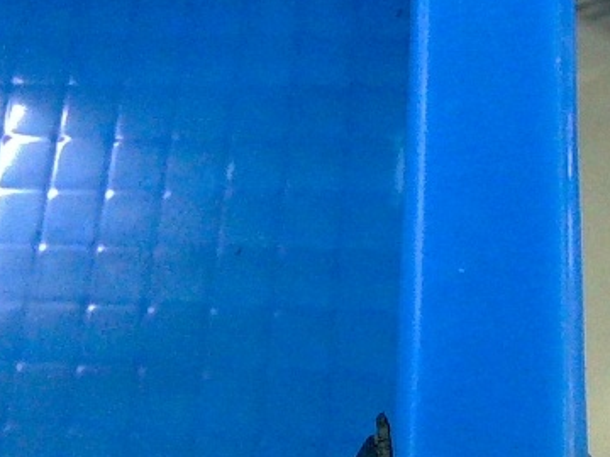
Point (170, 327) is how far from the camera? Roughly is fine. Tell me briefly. Approximately 23 cm.
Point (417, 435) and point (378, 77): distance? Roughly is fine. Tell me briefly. 20 cm or so.
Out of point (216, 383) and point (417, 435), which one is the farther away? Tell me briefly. Probably point (216, 383).
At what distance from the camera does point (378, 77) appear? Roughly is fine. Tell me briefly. I'd estimate 25 cm.
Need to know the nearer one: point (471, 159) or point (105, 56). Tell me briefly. The closer one is point (471, 159).
